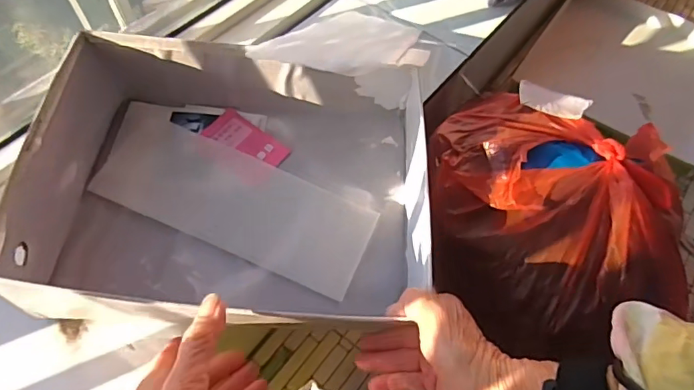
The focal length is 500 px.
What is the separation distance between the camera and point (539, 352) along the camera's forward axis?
41.5 cm

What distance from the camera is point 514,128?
0.464 meters

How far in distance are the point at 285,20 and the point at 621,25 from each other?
2.011 feet

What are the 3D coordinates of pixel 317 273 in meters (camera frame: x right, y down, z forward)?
(-0.025, 0.070, 0.476)

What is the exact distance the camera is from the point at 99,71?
49.7cm

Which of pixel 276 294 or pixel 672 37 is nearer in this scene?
pixel 276 294

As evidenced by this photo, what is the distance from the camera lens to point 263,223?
1.623 feet

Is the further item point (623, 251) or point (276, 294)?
point (276, 294)

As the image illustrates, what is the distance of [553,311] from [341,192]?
224 millimetres

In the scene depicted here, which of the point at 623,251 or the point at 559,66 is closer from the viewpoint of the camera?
the point at 623,251

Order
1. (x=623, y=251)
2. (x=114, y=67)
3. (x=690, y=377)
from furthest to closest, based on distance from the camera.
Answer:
(x=114, y=67) > (x=623, y=251) > (x=690, y=377)

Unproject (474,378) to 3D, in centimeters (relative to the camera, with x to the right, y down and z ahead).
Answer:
(7.8, 11.0, 31.0)

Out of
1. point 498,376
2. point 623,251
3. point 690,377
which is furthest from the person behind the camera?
point 623,251

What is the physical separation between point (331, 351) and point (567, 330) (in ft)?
0.867

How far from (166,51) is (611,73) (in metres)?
0.693

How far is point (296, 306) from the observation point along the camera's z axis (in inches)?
18.39

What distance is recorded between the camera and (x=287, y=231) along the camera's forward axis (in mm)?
492

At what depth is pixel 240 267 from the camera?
0.477m

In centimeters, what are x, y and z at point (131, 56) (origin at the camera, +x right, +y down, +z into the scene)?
(-21.2, -13.9, 51.4)

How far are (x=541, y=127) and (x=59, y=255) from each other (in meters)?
0.444

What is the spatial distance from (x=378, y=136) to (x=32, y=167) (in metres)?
0.302

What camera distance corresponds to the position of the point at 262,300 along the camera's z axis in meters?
0.469

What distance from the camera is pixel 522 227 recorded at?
0.416 m
